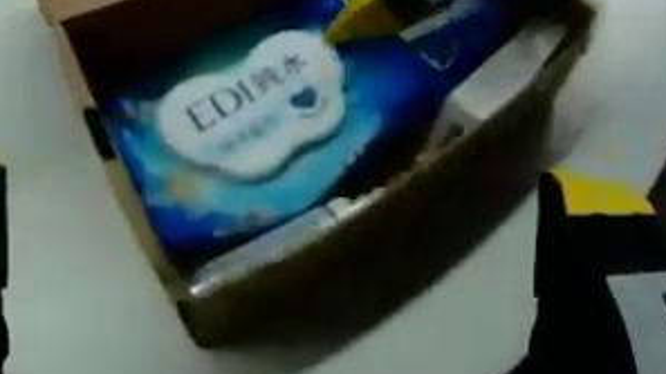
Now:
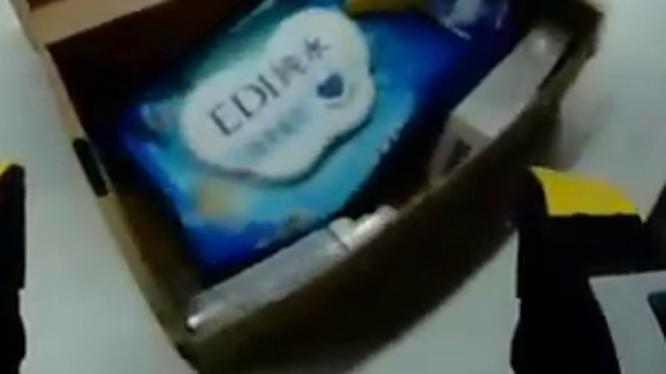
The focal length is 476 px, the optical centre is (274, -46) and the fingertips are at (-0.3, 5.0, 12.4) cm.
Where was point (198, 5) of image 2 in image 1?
out of view
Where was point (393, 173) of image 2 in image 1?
[361, 176]
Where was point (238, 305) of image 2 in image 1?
[239, 266]
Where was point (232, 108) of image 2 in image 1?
[208, 107]
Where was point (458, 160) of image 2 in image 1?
[451, 139]
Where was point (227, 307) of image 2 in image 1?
[228, 270]
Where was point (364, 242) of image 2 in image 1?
[355, 216]
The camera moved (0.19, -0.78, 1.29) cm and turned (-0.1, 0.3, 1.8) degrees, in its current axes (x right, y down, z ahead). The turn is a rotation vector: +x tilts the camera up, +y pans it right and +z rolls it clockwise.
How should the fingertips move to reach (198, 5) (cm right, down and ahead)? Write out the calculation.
Match in image 1: out of view, so can't triangulate
Depth ≈ 25.6 cm
Right of the camera = (x − centre x) × depth ÷ focal length = (198 − 274) × 25.6 ÷ 476 = -4.1 cm
Down from the camera = (y − centre y) × depth ÷ focal length = (5 − (-46)) × 25.6 ÷ 476 = 2.7 cm
From the fingertips = (right, down, depth) − fingertips = (-4.1, 2.7, 25.6) − (-0.3, 5.0, 12.4) = (-3.8, -2.3, 13.2) cm
Is that point where the fingertips would close? no
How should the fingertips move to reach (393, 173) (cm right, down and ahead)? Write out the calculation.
Match in image 1: (361, 176)
Lens distortion: too large to triangulate
Depth ≈ 22.7 cm
Right of the camera ≈ 6.3 cm
Down from the camera ≈ 11.6 cm
From the fingertips = (right, down, depth) − fingertips = (6.3, 11.6, 22.7) − (-0.3, 5.0, 12.4) = (6.6, 6.6, 10.3) cm
Is that point where the fingertips would close? no
